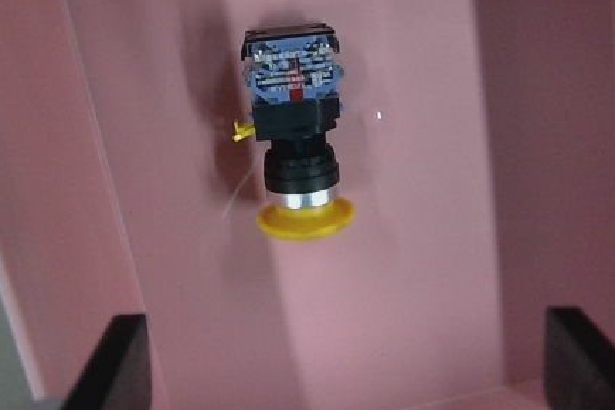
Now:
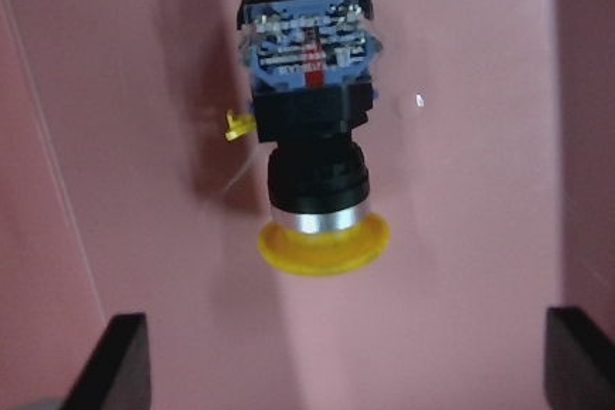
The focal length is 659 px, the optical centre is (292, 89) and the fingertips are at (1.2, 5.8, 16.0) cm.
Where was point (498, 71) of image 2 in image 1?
[436, 92]
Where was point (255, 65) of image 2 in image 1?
[254, 86]
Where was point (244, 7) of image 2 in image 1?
[246, 45]
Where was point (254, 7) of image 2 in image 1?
[253, 44]
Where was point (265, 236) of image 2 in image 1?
[262, 214]
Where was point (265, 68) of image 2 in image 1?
[261, 87]
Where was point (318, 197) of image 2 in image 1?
[299, 181]
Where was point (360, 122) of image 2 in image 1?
[331, 127]
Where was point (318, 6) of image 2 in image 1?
[298, 43]
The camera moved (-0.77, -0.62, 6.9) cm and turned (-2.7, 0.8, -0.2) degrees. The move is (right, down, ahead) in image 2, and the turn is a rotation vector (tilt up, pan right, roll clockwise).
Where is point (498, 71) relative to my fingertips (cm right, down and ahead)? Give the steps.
Match in image 1: (436, 92)
Lens distortion: small
Without the rotation = (436, 92) rotated by (2.7, -0.8, 0.2) degrees = (427, 61)
Disparity in x = 427 - 498 = -71 px
Pixels from centre = 427 - 292 = 135 px
Depth = (focal length * move right - pixels from centre * move ahead) / disparity = (659 * (-0.77) - 135 * 6.9) / (-71) = (-507.43 - 931.5) / (-71) = -1438.93 / (-71) = 20.3 cm
Right of the camera = (x - centre x) * depth / focal length = (498 - 292) * 20.3 / 659 = 6.3 cm
Down from the camera = (y - centre y) * depth / focal length = (71 - 89) * 20.3 / 659 = -0.6 cm
From the fingertips = (right, down, depth) - fingertips = (6.3, -0.6, 20.3) - (1.2, 5.8, 16.0) = (5.1, -6.4, 4.3) cm
Between the fingers? no
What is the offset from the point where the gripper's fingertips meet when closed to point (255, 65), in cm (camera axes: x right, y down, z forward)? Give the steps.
Match in image 1: (254, 86)
Lens distortion: small, but there's too little parallax to triangulate reliably
Depth by eye ~ 16.8 cm
Right of the camera = (x - centre x) * depth / focal length = (255 - 292) * 16.8 / 659 = -0.9 cm
Down from the camera = (y - centre y) * depth / focal length = (65 - 89) * 16.8 / 659 = -0.6 cm
From the fingertips = (right, down, depth) - fingertips = (-0.9, -0.6, 16.8) - (1.2, 5.8, 16.0) = (-2.1, -6.4, 0.8) cm
Between the fingers? no
